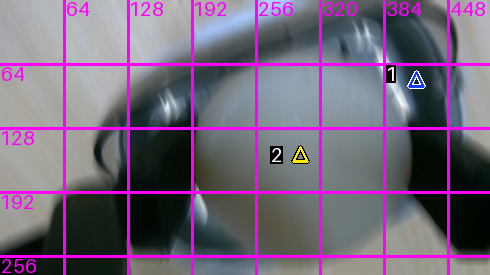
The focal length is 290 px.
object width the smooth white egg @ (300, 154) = 0.06 m.
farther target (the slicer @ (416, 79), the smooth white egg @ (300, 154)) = The slicer.
